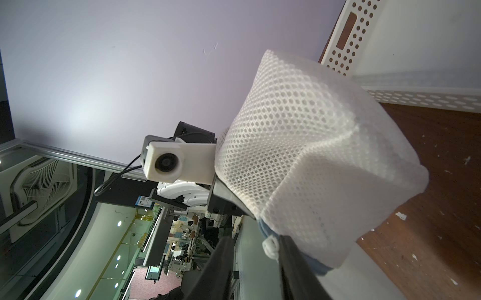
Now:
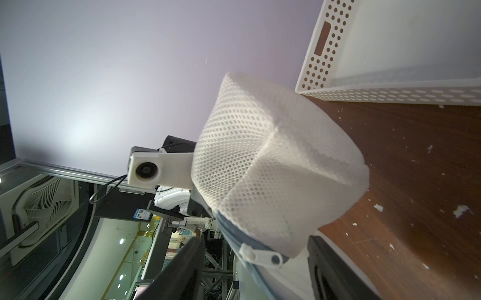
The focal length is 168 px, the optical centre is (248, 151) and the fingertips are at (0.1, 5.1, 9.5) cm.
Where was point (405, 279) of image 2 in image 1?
[429, 292]
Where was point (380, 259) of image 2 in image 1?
[400, 268]
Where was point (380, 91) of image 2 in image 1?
[406, 94]
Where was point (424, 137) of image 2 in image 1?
[461, 147]
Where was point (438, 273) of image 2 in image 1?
[469, 290]
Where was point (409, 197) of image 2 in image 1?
[438, 209]
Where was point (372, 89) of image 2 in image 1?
[398, 92]
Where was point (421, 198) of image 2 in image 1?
[453, 211]
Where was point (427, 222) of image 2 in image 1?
[458, 237]
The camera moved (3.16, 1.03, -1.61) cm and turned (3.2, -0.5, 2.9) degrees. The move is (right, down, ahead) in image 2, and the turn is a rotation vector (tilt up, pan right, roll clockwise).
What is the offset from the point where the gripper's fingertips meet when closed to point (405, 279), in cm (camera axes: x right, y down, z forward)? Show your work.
In image 1: (429, 292)
Lens distortion: small
With the camera's turn undone = (429, 292) rotated by (-3.2, 0.5, -2.9) degrees = (449, 300)
Disparity in x = 449 - 405 = 44 px
Pixels from centre = 449 - 248 = 201 px
Depth = (focal length * move right - pixels from centre * move ahead) / disparity = (168 * 3.16 - 201 * (-1.61)) / 44 = (530.88 - (-323.61)) / 44 = 854.49 / 44 = 19.4 cm
Right of the camera ~ 18.3 cm
Down from the camera ~ 14.0 cm
From the fingertips = (right, down, depth) - fingertips = (18.3, 14.0, 19.4) - (0.1, 5.1, 9.5) = (18.2, 8.9, 9.9) cm
Between the fingers? no
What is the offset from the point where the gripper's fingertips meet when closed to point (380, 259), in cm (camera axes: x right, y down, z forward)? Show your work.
In image 1: (400, 268)
Lens distortion: small
With the camera's turn undone = (400, 268) rotated by (-3.2, 0.5, -2.9) degrees = (415, 275)
Disparity in x = 415 - 380 = 35 px
Pixels from centre = 415 - 248 = 167 px
Depth = (focal length * move right - pixels from centre * move ahead) / disparity = (168 * 3.16 - 167 * (-1.61)) / 35 = (530.88 - (-268.87)) / 35 = 799.75 / 35 = 22.9 cm
Right of the camera ~ 18.1 cm
Down from the camera ~ 13.9 cm
From the fingertips = (right, down, depth) - fingertips = (18.1, 13.9, 22.9) - (0.1, 5.1, 9.5) = (18.0, 8.8, 13.4) cm
Between the fingers? no
